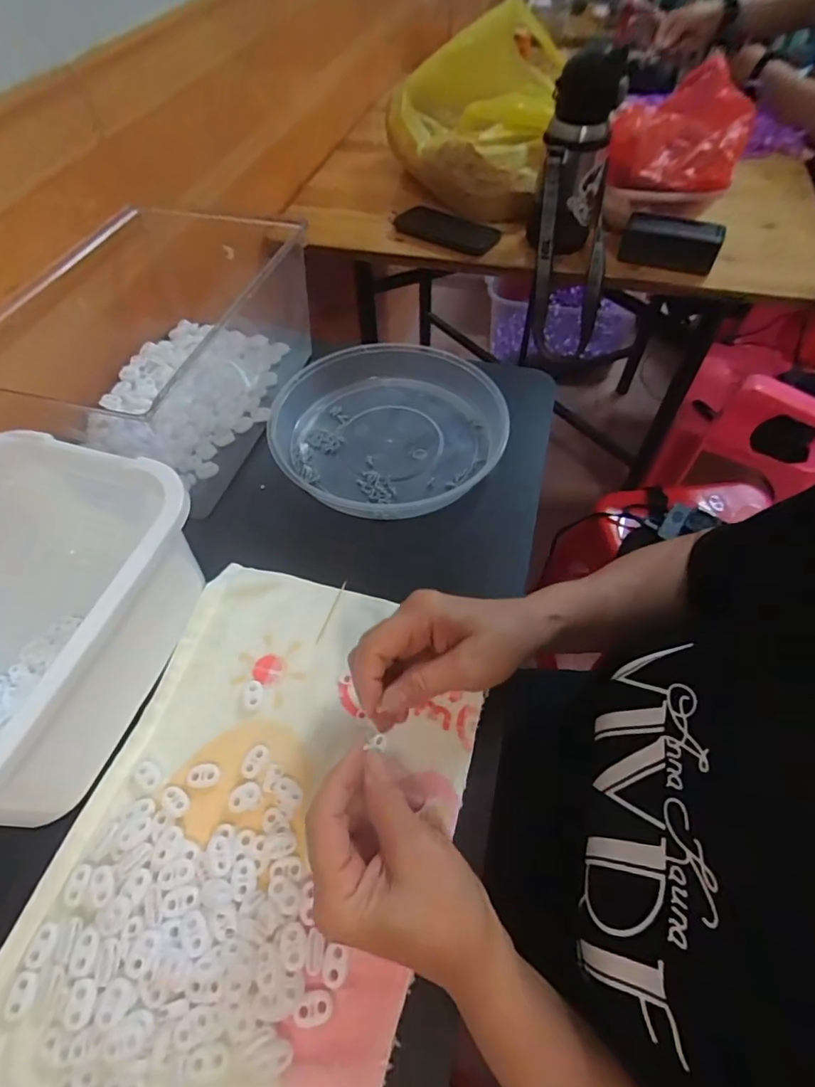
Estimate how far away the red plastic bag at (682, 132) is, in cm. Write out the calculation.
Edge pixels: (611, 123), (754, 123)
True size ≈ 20.7 cm
Apparent size = 754 − 611 = 143 px
Focal length ≈ 520 px
Depth = focal length × true size / apparent size = 520 × 20.7 / 143 = 75.3 cm
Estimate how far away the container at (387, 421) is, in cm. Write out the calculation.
Edge pixels: (266, 431), (509, 431)
True size ≈ 25.1 cm
Apparent size = 509 − 266 = 243 px
Depth = focal length × true size / apparent size = 520 × 25.1 / 243 = 53.7 cm
